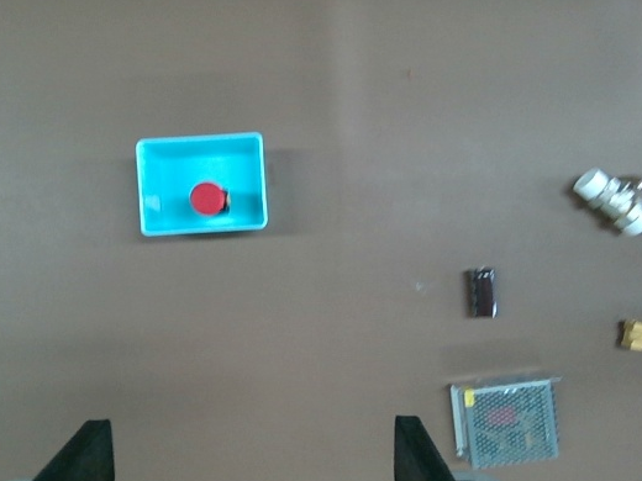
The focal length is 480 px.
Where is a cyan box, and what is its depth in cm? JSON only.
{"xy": [154, 188], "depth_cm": 59.0}
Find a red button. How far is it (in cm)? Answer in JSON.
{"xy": [210, 197], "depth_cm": 53.4}
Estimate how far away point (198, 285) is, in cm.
61.5
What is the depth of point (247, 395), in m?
0.62
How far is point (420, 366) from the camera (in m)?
0.62
